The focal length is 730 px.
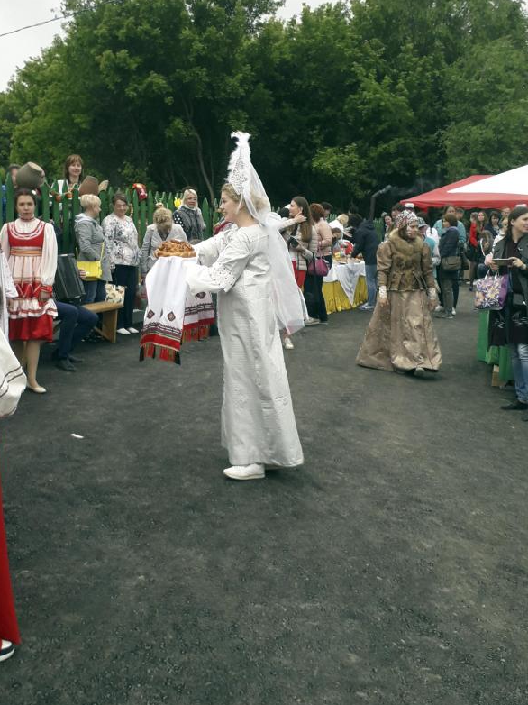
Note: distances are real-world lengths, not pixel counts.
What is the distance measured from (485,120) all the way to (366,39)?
8758 millimetres

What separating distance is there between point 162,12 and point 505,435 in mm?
28983

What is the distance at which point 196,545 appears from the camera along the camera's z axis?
4079 millimetres

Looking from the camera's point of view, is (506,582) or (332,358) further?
(332,358)

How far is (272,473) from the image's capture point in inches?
208

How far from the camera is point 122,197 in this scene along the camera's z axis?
9.94 metres

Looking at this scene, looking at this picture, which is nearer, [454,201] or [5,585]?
[5,585]

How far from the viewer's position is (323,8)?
36.9m

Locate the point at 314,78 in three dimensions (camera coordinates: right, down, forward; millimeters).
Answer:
(2467, -13450, 34978)

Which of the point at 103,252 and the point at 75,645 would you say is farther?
the point at 103,252

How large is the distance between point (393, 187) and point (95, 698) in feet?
110

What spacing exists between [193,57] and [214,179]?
5579mm

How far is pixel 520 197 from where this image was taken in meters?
7.19

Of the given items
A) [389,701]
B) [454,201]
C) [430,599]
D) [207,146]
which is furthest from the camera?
[207,146]

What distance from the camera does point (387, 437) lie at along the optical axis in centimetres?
635

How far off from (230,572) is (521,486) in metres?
2.54

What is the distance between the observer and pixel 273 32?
32920 mm

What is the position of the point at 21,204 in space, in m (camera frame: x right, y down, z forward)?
(-2.23, -1.36, 6.44)

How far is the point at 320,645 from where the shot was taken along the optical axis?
3.23 metres

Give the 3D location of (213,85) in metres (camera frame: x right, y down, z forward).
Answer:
(-2.21, -11.90, 31.41)

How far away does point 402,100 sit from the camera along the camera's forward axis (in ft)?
110

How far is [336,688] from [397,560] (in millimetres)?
1215

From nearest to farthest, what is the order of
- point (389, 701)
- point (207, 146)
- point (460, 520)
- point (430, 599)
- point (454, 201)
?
point (389, 701)
point (430, 599)
point (460, 520)
point (454, 201)
point (207, 146)
